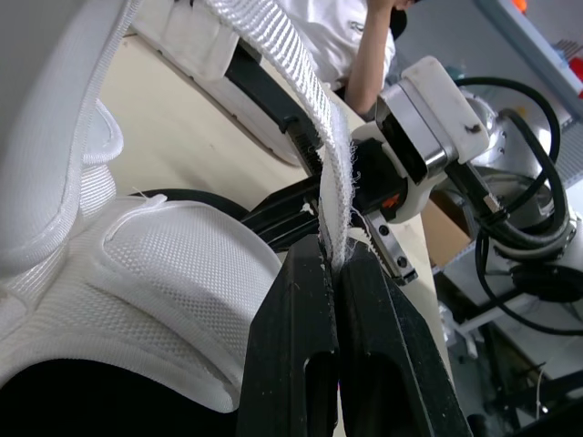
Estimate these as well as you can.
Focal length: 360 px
The z-distance from the camera to the point at <96, 340> is three inches.
In camera coordinates, the point at <212, 358> has a depth of four inches.
The real-world distance between the point at <264, 238> and the point at <96, 340> is approximately four inches.
The range from the camera to the point at <333, 292> is three inches.
The point at <264, 238> has a depth from the camera of seven inches.
Of the point at <237, 54> and the point at <148, 341>, the one in front from the camera's view is the point at <148, 341>.
